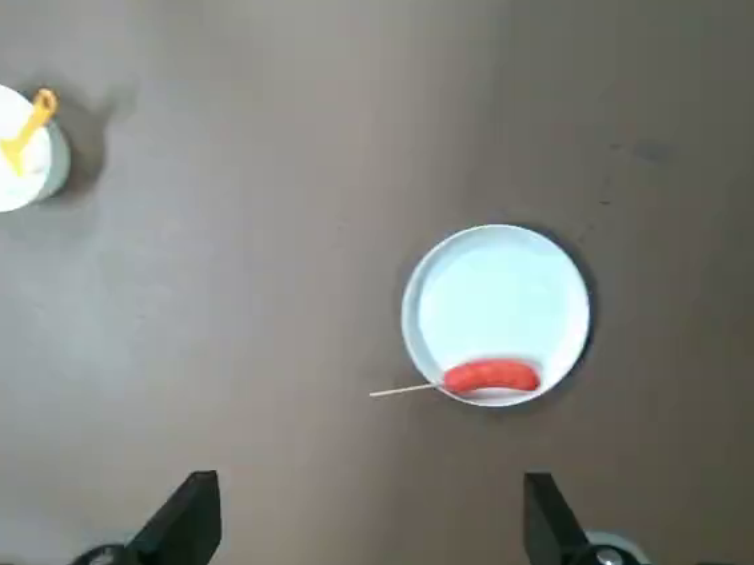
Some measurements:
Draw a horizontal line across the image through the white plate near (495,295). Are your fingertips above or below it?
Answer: The fingertips appear below the white plate near (495,295) in the image.
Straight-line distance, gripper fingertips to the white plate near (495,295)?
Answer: I estimate 15.3 in.
